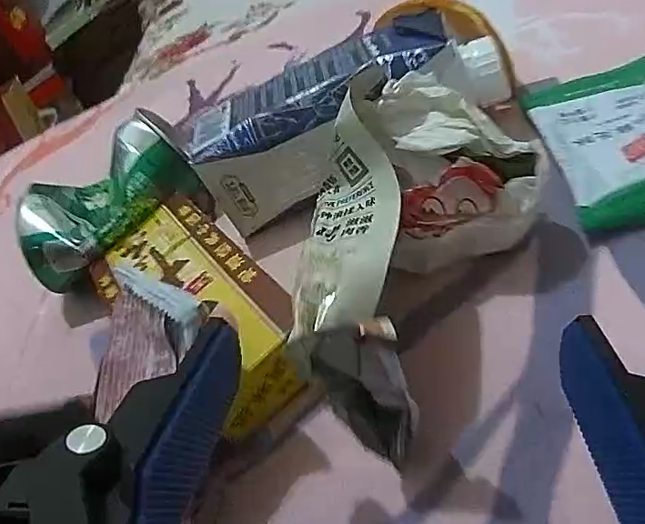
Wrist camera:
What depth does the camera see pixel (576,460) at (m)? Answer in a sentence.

From the lens, pixel (576,460) is about 0.129 m away.

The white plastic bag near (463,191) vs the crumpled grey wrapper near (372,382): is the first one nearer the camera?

no

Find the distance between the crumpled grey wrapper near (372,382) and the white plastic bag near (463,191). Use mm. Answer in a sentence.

The crumpled grey wrapper near (372,382) and the white plastic bag near (463,191) sit about 72 mm from each other.

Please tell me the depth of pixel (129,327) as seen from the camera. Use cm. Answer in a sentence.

Looking through the camera, pixel (129,327) is about 16.9 cm away.

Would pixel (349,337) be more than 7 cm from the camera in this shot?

yes

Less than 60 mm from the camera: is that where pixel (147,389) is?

no

